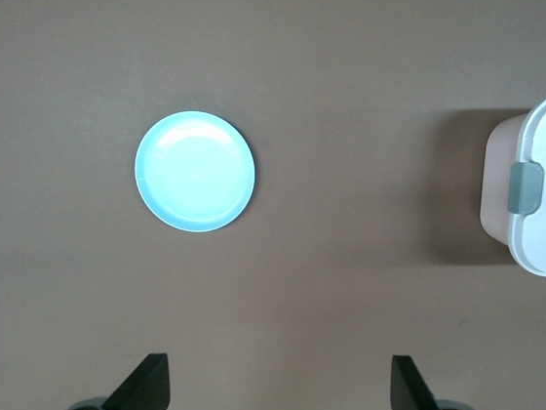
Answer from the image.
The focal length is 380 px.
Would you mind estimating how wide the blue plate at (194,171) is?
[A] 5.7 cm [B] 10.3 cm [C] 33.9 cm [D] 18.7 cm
[D] 18.7 cm
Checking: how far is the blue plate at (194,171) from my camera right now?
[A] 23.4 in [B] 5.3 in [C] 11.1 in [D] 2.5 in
[A] 23.4 in
